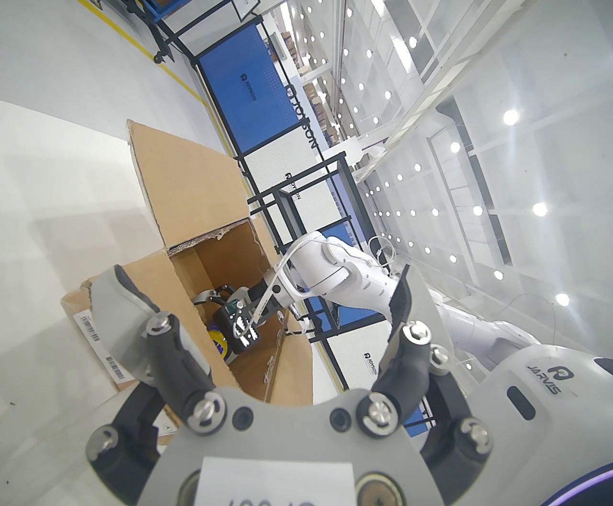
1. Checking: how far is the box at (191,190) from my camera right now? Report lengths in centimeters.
27.1
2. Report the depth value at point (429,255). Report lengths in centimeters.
618.8
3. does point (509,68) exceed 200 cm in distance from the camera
Yep
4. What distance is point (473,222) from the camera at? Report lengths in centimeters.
463.2
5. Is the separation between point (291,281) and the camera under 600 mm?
Yep
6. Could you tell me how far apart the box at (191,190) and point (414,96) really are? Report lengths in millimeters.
5427
